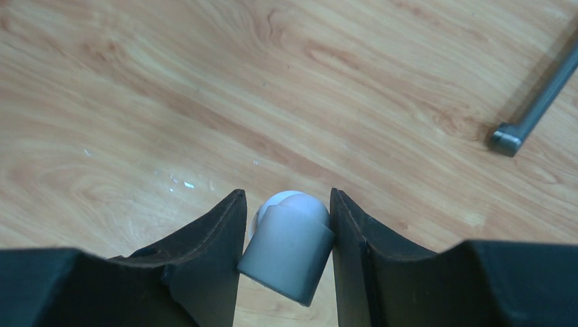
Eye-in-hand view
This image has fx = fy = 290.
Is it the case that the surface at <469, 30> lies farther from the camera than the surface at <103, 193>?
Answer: Yep.
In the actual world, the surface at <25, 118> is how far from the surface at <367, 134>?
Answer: Approximately 26.4 centimeters.
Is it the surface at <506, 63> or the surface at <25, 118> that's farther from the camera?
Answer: The surface at <506, 63>.
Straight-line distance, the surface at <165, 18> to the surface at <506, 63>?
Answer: Approximately 30.8 centimeters.
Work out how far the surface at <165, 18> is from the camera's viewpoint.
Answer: Approximately 23.6 centimeters.
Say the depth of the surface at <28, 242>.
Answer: Approximately 20.7 centimeters.
